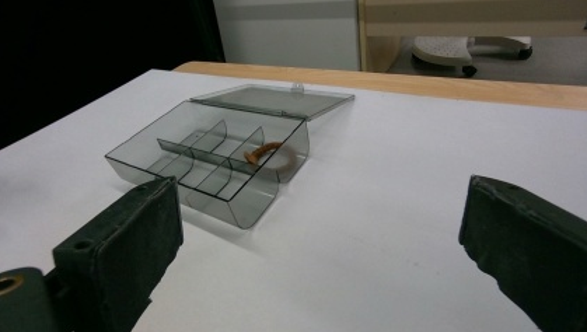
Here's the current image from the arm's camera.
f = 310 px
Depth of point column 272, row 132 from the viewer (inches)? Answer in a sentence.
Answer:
In camera coordinates, point column 272, row 132 has a depth of 13.5in.
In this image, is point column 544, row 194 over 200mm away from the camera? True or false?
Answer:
true
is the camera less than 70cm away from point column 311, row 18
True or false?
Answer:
false
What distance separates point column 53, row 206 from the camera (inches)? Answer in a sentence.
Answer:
Point column 53, row 206 sits 13.5in from the camera.
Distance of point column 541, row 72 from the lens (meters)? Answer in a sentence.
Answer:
From the viewpoint of this photo, point column 541, row 72 is 1.508m away.
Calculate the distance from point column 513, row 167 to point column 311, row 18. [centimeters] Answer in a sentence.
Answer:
From point column 513, row 167 to point column 311, row 18 it is 138.8cm.
